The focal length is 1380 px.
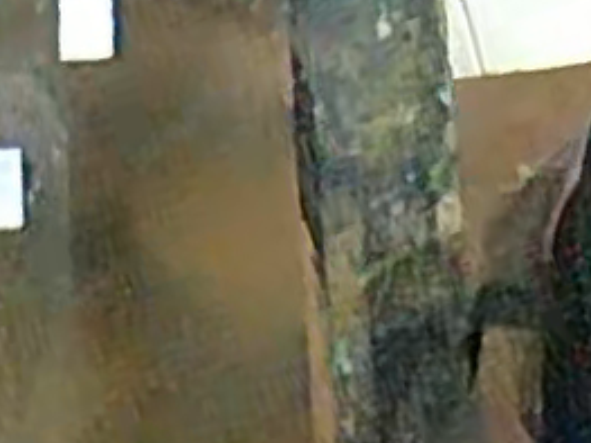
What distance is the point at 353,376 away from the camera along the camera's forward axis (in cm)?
68.5

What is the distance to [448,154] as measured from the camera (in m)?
0.70

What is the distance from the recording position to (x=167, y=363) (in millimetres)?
681

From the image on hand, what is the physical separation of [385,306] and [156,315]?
4.46 inches

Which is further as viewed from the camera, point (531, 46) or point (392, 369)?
point (531, 46)

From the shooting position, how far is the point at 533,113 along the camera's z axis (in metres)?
1.44

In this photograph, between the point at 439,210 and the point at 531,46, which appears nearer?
the point at 439,210

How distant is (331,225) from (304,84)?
0.247 ft

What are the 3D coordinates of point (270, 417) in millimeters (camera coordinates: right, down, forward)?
(-12, 95, 679)

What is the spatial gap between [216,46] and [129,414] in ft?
0.64

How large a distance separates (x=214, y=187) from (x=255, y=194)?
0.02 m

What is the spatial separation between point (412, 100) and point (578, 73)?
0.81m

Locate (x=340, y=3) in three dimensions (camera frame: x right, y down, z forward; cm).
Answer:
(2.4, -11.4, 72.4)

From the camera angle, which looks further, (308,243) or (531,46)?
(531,46)

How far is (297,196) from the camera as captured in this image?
0.70m

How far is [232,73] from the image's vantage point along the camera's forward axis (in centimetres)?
71.2

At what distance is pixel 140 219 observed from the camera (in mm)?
693

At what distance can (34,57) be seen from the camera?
723 mm

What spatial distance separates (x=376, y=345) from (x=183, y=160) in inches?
5.24

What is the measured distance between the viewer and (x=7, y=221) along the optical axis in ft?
2.28

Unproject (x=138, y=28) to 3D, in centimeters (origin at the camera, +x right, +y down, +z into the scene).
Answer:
(-8.1, -10.0, 71.2)
